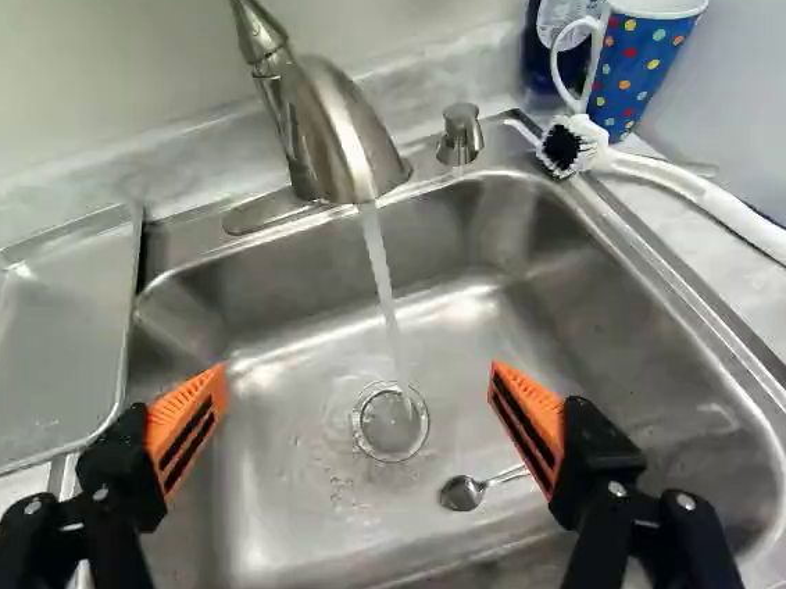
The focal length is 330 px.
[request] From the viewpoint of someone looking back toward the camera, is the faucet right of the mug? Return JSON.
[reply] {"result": "yes"}
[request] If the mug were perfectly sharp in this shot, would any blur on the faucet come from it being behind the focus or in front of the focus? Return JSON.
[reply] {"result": "in front of the focus"}
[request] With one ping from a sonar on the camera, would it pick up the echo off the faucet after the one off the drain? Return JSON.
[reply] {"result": "no"}
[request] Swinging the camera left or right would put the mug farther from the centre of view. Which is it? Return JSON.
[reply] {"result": "left"}
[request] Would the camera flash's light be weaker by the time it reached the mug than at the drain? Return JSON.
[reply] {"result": "no"}
